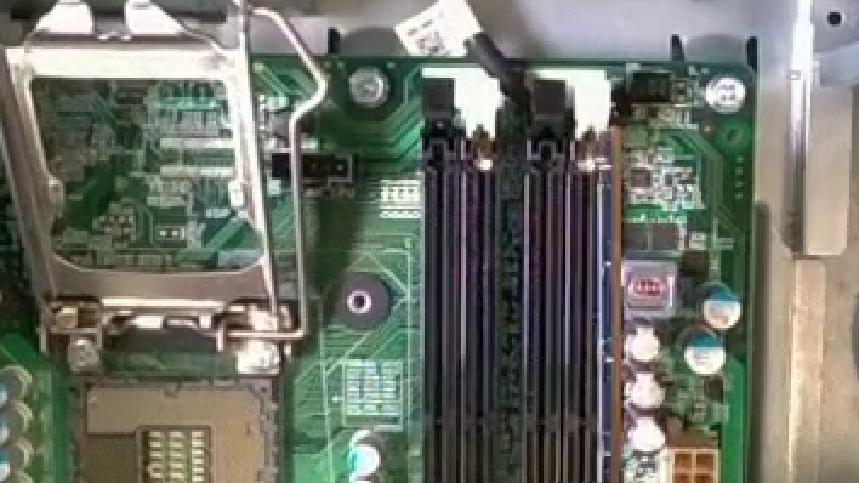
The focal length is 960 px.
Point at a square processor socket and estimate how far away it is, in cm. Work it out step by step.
Position in the image: (173, 474)
Endpoints: (78, 479), (272, 479)
Apparent size = 272 - 78 = 194 px
True size ~ 4.0 cm
Distance from the camera = focal length * true size / apparent size = 960 * 4.0 / 194 = 19.8 cm
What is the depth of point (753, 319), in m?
0.210
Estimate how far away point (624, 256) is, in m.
0.193
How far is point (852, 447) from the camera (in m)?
0.217
